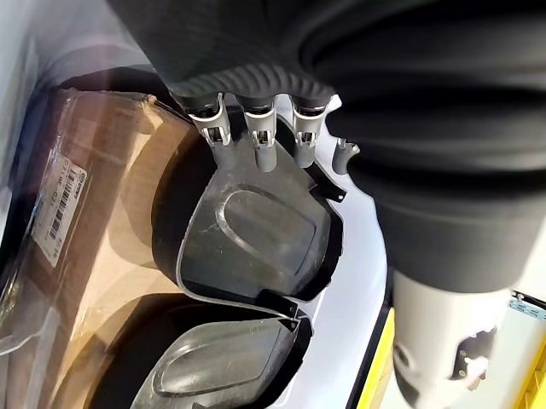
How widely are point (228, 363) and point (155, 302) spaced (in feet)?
0.43

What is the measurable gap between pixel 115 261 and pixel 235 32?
167 mm

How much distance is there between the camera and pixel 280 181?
304mm

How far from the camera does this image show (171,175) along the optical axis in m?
0.18

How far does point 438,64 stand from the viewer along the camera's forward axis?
0.04m

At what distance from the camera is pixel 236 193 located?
0.823 feet

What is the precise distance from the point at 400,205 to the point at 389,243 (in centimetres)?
1.1

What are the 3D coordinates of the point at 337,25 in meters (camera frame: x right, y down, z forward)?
(0.011, -0.035, 0.048)

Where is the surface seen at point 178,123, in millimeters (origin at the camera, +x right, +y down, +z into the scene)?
(-69, -67, 185)

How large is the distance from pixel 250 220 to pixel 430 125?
0.23 meters

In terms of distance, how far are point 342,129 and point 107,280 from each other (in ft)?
0.59

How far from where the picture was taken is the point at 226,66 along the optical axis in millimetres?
72

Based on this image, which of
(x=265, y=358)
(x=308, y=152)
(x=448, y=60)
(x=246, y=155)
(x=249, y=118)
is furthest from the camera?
(x=265, y=358)

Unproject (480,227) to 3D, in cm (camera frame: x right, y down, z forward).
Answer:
(3.8, 0.2, 5.1)

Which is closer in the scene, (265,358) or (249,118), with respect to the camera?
(249,118)

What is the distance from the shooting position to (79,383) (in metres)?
0.17

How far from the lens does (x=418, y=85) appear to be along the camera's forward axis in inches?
1.92

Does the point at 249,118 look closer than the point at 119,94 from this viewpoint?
Yes

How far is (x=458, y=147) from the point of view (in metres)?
0.05

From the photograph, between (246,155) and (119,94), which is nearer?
(119,94)

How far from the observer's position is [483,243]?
0.05 meters

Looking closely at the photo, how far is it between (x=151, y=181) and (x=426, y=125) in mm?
173

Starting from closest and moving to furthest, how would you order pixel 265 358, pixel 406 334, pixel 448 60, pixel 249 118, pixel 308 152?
pixel 448 60, pixel 406 334, pixel 249 118, pixel 308 152, pixel 265 358
